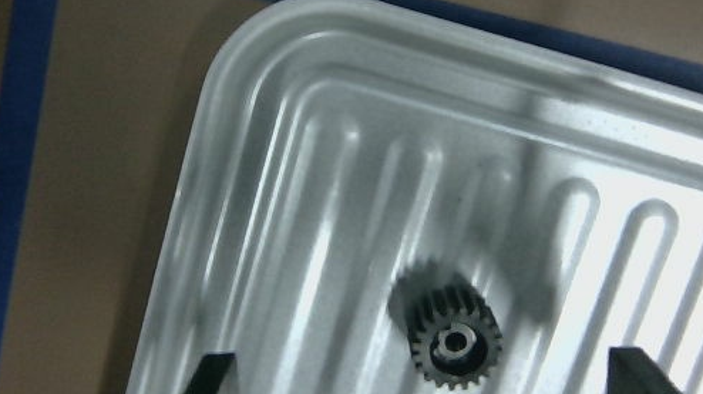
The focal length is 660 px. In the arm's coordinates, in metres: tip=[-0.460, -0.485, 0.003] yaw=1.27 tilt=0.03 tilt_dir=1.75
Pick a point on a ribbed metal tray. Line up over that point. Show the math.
Ribbed metal tray: at (374, 140)
Spot straight below the gripper: (418, 370)
Offset right in the picture ≈ -0.009 m
Offset up in the picture ≈ 0.056 m
Picture right, in the arm's axes = (cos(yaw), sin(yaw)) = (cos(1.27), sin(1.27)) = (0.296, 0.955)
Picture up, in the arm's axes = (-sin(yaw), cos(yaw)) = (-0.955, 0.296)
Move = offset right × picture right + offset up × picture up = -0.009 × (0.296, 0.955) + 0.056 × (-0.955, 0.296) = (-0.056, 0.008) m
Target = tip + move = (-0.460, -0.485) + (-0.056, 0.008) = (-0.516, -0.477) m
Distance to move = √((-0.056)² + 0.008²) = 0.057 m
Lined up already (within 0.02 m)? 0.057 ≥ 0.02, so no
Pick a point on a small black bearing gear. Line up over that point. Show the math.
Small black bearing gear: at (454, 332)
Spot straight below the gripper: (418, 370)
Offset right in the picture ≈ 0.008 m
Offset up in the picture ≈ 0.012 m
Picture right, in the arm's axes = (cos(yaw), sin(yaw)) = (cos(1.27), sin(1.27)) = (0.296, 0.955)
Picture up, in the arm's axes = (-sin(yaw), cos(yaw)) = (-0.955, 0.296)
Move = offset right × picture right + offset up × picture up = 0.008 × (0.296, 0.955) + 0.012 × (-0.955, 0.296) = (-0.009, 0.011) m
Target = tip + move = (-0.460, -0.485) + (-0.009, 0.011) = (-0.469, -0.474) m
Distance to move = √((-0.009)² + 0.011²) = 0.014 m
Lined up already (within 0.02 m)? 0.014 < 0.02, so yes
